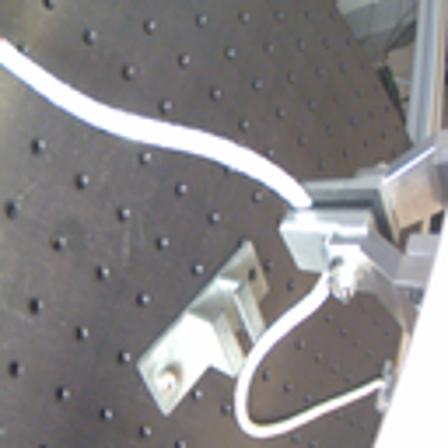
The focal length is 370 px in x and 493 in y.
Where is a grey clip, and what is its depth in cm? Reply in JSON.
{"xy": [215, 327], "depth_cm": 17.7}
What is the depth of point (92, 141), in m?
0.168
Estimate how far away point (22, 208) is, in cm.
14.9
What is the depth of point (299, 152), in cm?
25.3
